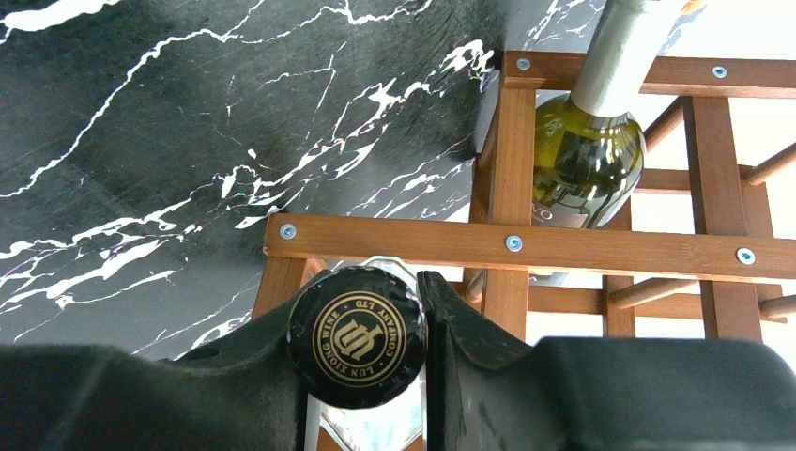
Sliding the green bottle at (x=590, y=161) over to the wine bottle at (x=357, y=349) would move it in the image in this vertical direction: down.
Which way the wine bottle at (x=357, y=349) moves to reach the green bottle at (x=590, y=161), left or right in the image: right.
From the green bottle at (x=590, y=161), the spot where the wine rack at (x=511, y=243) is lies, in the camera's frame, 5.0 cm to the left, 4.3 cm down and 2.7 cm back.
